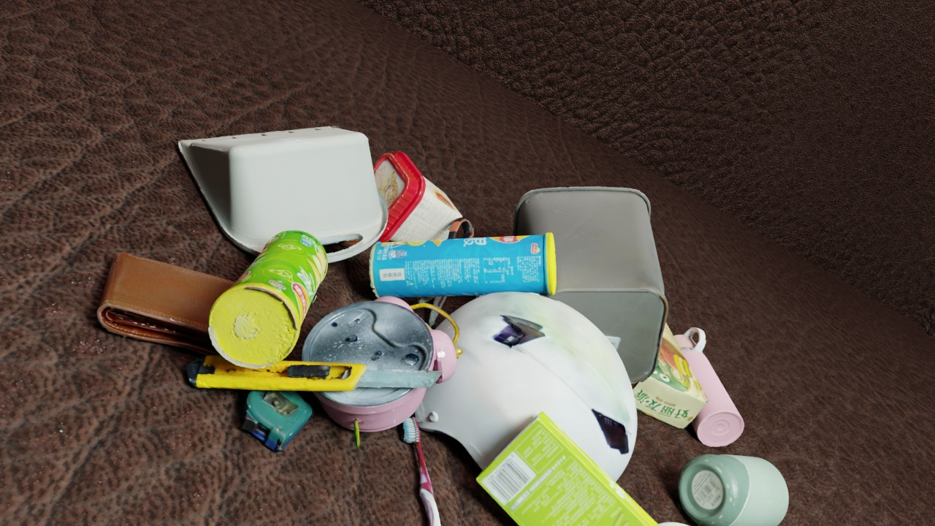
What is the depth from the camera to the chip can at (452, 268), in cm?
78.3
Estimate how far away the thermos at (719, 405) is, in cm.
100.1
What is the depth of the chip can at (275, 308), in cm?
63.3
